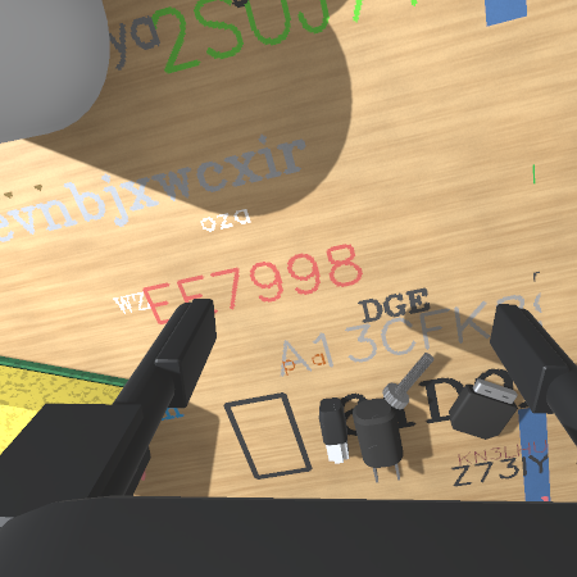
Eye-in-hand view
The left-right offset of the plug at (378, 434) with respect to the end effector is 0.7 inches right.
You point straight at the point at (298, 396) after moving 1.0 inches left and 3.5 inches down.
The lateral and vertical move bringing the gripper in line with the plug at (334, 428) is 0.2 inches left and 3.9 inches down.
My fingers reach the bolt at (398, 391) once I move 1.1 inches right, 3.0 inches down and 2.3 inches forward.
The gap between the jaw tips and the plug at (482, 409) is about 5.1 inches.
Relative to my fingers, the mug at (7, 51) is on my left.
